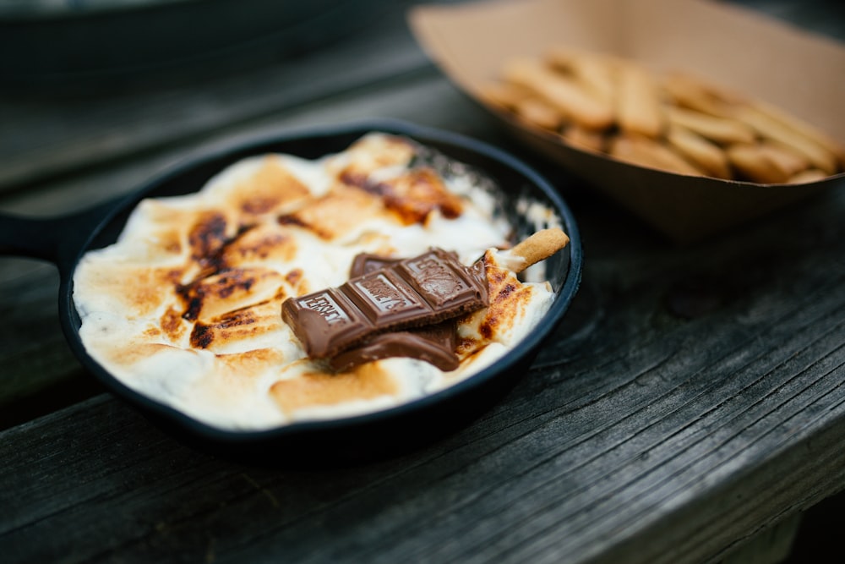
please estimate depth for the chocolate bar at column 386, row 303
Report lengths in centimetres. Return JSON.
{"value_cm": 26.3}
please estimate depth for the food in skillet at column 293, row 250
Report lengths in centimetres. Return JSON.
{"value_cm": 30.6}
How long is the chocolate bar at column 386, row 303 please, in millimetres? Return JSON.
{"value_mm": 54}
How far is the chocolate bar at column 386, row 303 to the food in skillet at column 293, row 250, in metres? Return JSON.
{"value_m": 0.055}
